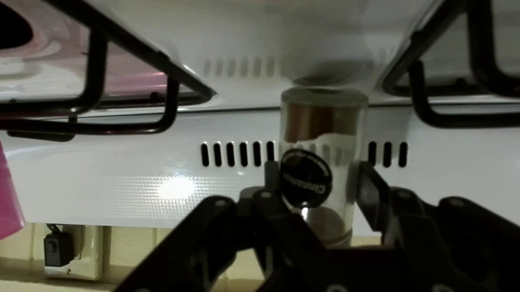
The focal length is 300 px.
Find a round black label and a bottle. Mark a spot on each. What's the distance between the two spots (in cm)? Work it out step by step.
Round black label: at (306, 178), depth ≈ 14.2 cm
Bottle: at (325, 140), depth ≈ 13.8 cm
Difference in the image plane ≈ 2.0 cm
Depth difference = 14.2 - 13.8 = 0.4 cm
Straight-line distance = √(difference in the image plane² + depth difference²) = √(2.0² + 0.4²) = 2.0 cm
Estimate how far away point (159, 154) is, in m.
0.251
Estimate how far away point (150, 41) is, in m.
0.120
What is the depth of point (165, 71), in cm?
14.5
